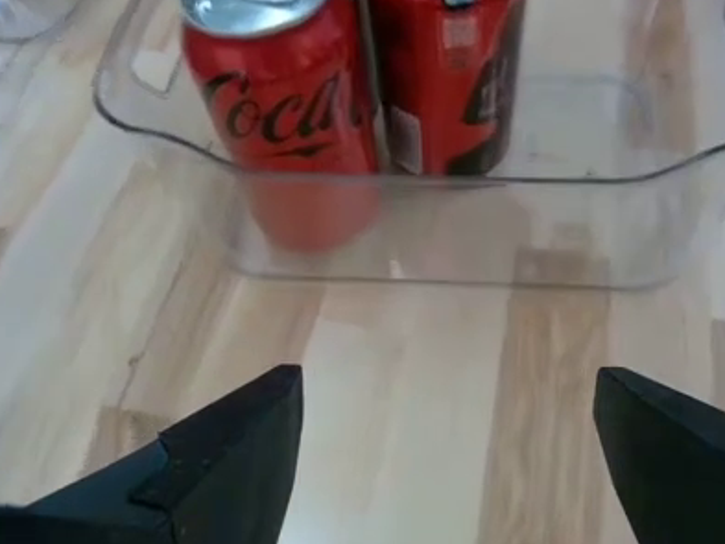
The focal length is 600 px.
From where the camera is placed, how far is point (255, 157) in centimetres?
24.1

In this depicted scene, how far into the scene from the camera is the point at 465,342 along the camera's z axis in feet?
0.89

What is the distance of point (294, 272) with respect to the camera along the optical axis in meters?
0.30

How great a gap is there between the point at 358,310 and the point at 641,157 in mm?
176

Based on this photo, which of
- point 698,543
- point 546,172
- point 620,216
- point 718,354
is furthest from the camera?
point 546,172

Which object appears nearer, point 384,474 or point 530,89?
point 384,474

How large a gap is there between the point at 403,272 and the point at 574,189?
10.1cm

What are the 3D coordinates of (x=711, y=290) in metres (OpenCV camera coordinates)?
(0.164, 0.009, 0.271)

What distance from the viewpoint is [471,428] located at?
25.0 cm

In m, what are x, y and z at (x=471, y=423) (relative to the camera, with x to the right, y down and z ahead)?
(0.047, 0.065, 0.251)

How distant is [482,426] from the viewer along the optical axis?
0.819 feet

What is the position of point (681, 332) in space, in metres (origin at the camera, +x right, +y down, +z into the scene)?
(0.145, 0.028, 0.262)

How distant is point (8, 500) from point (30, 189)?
17.7cm

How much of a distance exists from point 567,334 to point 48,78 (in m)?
0.36

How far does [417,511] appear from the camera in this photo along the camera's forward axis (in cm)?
23.5

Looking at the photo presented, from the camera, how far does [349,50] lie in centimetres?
22.0

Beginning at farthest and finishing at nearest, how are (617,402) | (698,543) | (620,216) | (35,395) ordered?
(35,395) → (620,216) → (617,402) → (698,543)

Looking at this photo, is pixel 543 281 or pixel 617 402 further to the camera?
pixel 543 281

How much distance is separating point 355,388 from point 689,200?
0.16 meters

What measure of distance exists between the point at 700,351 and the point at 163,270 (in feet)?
0.85

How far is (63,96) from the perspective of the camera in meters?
0.39

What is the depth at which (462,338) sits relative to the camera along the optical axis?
0.896 feet

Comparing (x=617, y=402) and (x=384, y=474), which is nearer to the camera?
(x=617, y=402)
